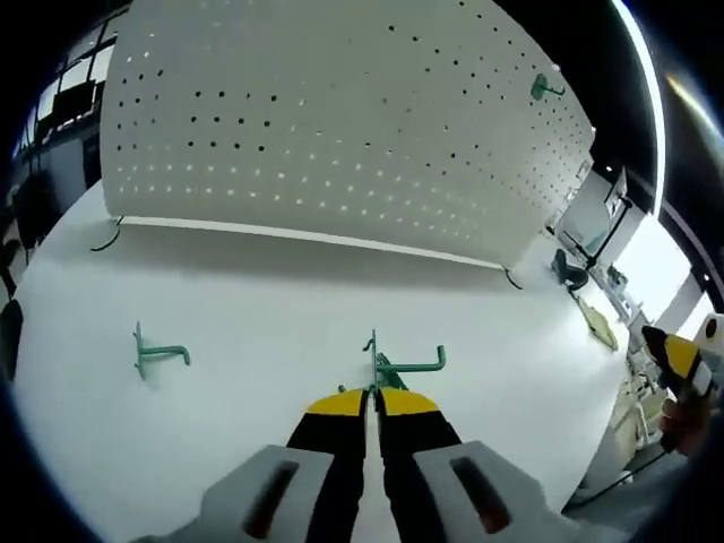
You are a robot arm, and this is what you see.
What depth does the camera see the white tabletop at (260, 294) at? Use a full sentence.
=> Looking through the camera, the white tabletop at (260, 294) is about 20.1 cm away.
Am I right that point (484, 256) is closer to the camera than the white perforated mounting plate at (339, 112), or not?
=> no
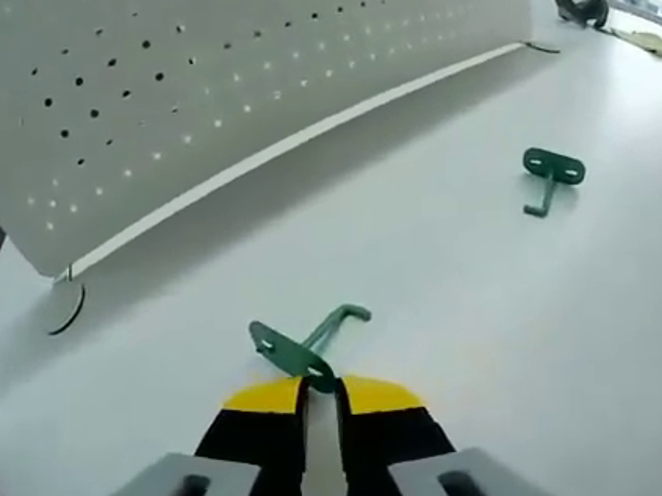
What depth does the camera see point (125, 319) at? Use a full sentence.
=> Looking through the camera, point (125, 319) is about 17.4 cm away.
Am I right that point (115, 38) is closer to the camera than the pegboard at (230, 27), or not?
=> yes
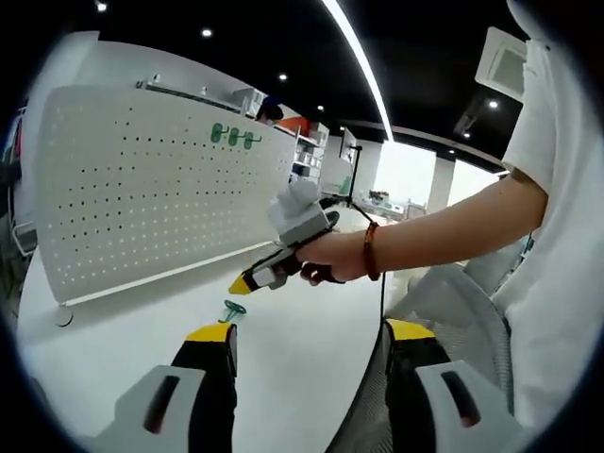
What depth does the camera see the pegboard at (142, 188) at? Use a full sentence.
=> Looking through the camera, the pegboard at (142, 188) is about 26.3 cm away.
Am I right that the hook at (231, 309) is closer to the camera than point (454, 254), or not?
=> no
